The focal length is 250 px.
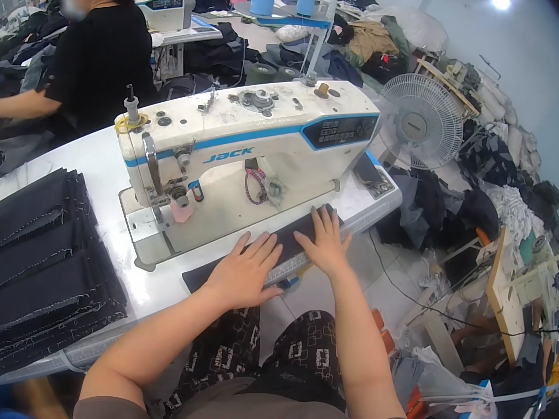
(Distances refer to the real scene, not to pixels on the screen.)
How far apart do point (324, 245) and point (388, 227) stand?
3.733ft

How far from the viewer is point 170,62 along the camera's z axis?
1.20 metres

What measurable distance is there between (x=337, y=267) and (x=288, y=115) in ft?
0.89

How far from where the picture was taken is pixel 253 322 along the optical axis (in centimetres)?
52.3

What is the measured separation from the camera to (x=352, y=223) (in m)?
0.55

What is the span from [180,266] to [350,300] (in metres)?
0.30

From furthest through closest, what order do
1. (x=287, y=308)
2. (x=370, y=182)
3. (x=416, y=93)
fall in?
(x=287, y=308)
(x=416, y=93)
(x=370, y=182)

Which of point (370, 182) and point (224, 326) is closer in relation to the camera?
point (224, 326)

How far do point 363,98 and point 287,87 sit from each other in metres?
0.17

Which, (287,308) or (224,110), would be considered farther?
(287,308)

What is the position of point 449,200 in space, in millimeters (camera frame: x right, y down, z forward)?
(1096, -67, 1291)

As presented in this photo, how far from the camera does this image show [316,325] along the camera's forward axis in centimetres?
60.5

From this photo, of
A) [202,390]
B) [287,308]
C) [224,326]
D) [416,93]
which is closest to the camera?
[202,390]

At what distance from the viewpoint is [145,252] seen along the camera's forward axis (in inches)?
15.00

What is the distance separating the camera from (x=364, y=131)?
0.46 metres

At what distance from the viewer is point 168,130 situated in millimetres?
257

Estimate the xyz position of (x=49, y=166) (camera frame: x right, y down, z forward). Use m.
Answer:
(-0.538, -0.114, 0.383)

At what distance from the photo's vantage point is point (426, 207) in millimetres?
1157

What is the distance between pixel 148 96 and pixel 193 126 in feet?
2.39

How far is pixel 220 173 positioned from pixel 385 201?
0.43 m

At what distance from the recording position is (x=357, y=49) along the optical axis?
2368mm

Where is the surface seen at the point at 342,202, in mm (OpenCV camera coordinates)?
(151, -17, 576)

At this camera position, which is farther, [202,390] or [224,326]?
[224,326]
